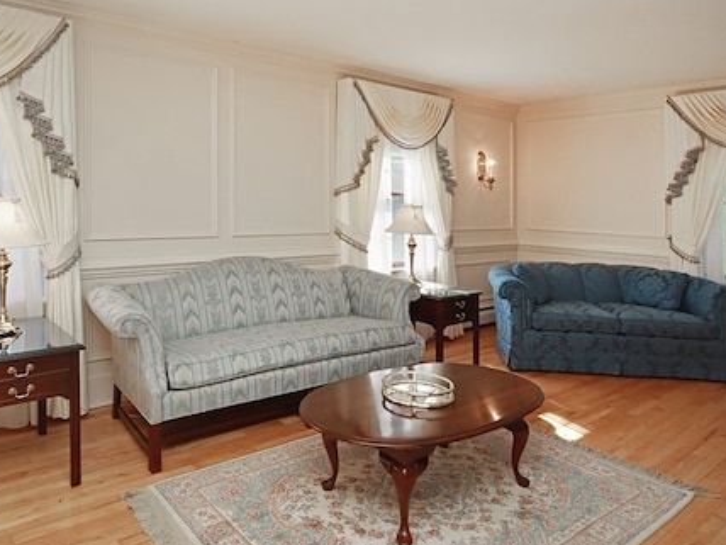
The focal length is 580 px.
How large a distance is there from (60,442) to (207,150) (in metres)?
2.17

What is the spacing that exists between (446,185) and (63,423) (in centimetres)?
401

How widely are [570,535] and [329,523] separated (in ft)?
3.20

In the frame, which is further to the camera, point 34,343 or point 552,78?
point 552,78

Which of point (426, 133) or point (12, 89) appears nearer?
point (12, 89)

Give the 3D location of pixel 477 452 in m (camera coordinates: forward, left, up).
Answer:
(3.15, -0.60, -0.97)

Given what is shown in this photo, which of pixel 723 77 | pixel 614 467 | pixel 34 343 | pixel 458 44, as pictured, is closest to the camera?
pixel 34 343

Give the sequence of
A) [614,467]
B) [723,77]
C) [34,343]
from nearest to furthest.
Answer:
[34,343], [614,467], [723,77]

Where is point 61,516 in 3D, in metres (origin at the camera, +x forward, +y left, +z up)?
(2.34, 1.30, -1.06)

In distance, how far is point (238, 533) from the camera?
229cm

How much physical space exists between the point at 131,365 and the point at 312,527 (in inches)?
55.0

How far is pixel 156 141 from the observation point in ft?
12.6

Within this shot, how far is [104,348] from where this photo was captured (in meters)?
3.67

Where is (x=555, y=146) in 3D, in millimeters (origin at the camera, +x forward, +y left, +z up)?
(6528, -2032, 1335)

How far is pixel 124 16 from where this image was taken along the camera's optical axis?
11.7ft

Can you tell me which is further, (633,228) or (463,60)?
(633,228)

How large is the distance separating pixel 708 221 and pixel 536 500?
12.6 feet

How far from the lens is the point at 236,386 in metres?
3.14

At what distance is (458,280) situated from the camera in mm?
6326

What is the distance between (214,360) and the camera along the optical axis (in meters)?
3.07

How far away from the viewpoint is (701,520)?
103 inches

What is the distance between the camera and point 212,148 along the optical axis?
13.5 ft

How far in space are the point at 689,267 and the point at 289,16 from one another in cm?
419
